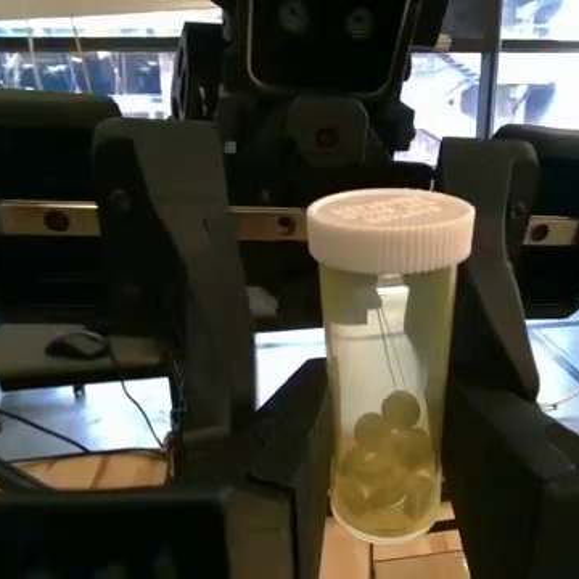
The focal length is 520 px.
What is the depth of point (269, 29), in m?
0.15
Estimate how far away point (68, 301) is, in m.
0.15
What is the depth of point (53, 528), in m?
0.04
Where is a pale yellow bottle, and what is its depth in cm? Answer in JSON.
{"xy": [388, 234], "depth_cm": 7.9}
